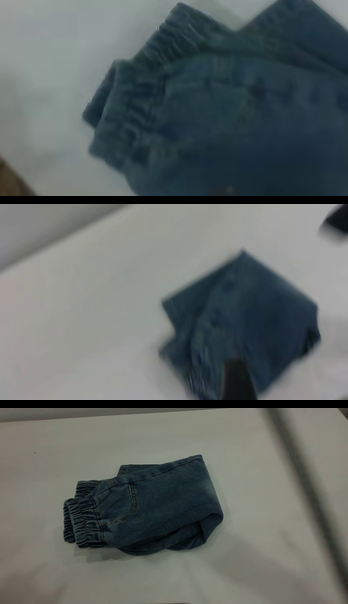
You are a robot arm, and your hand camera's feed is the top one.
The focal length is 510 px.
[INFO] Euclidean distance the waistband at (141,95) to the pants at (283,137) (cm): 14
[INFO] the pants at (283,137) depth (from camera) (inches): 18
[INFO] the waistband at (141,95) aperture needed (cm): 5
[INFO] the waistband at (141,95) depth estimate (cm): 49
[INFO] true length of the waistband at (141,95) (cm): 10
